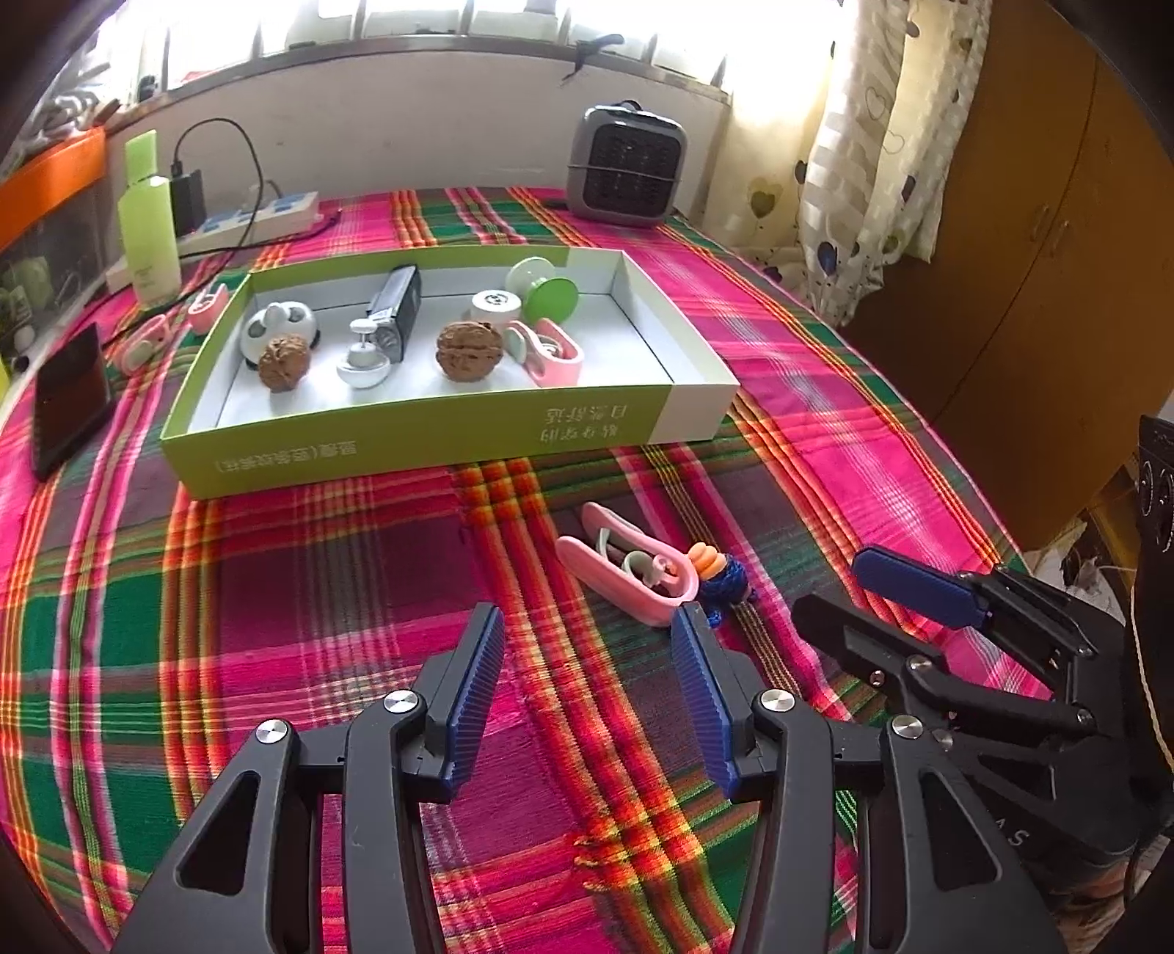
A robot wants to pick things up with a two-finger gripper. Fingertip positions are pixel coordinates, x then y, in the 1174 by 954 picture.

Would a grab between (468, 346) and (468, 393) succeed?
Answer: Yes

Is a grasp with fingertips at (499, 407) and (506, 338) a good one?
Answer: No

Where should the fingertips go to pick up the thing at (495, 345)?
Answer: [[448, 409], [509, 340]]

